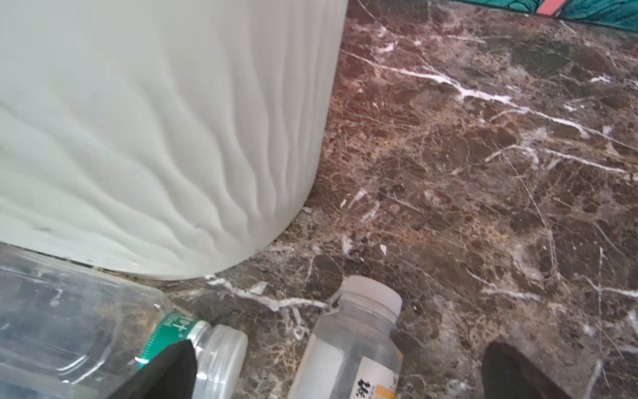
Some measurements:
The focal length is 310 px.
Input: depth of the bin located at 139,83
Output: 2.8 inches
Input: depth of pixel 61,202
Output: 3.8 inches
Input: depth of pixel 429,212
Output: 10.5 inches
